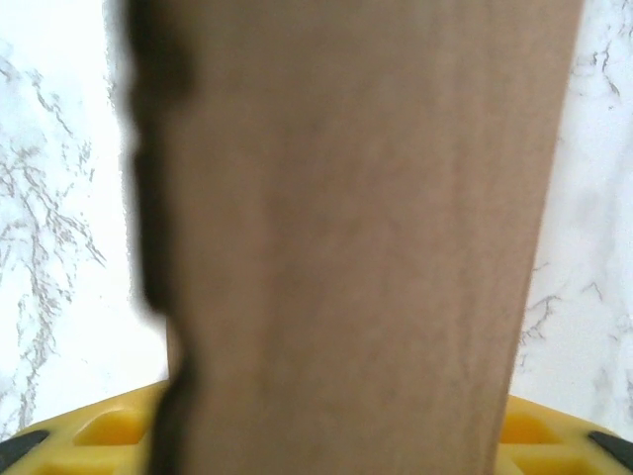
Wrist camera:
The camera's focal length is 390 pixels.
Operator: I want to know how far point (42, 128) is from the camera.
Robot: 8.0 in
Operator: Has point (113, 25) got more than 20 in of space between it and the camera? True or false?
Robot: false
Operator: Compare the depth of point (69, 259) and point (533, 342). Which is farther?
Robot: point (533, 342)
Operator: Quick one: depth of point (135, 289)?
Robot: 8.8 in
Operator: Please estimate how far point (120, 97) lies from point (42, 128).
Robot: 1.7 in
